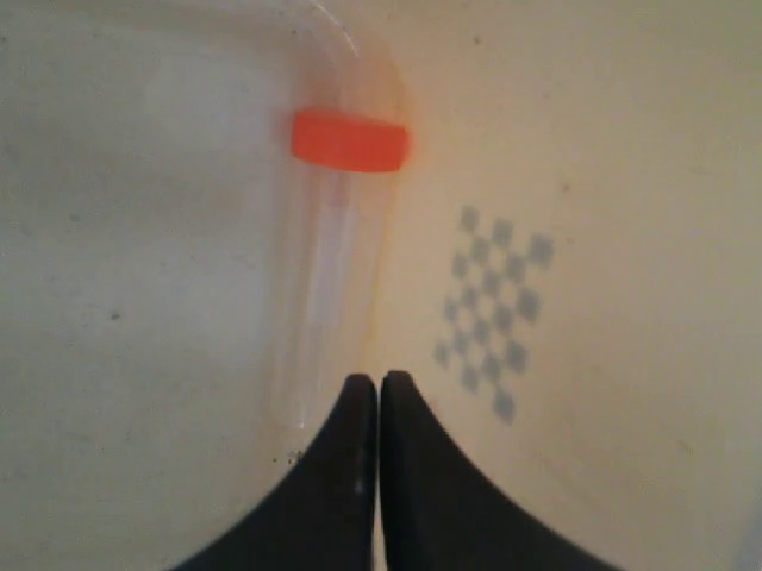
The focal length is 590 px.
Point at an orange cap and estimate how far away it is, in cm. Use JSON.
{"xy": [350, 139], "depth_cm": 16.9}
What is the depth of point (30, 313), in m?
0.167
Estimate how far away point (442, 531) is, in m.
0.066
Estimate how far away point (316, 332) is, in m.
0.200
